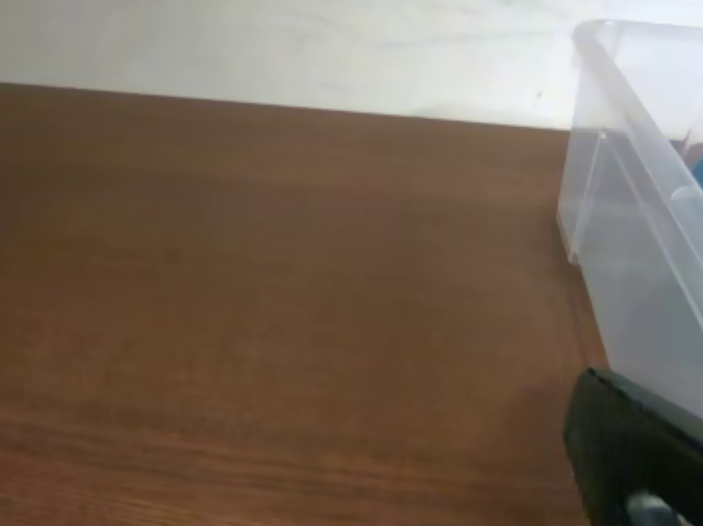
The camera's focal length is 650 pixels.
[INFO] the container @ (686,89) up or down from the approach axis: down
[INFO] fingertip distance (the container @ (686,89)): 44 cm
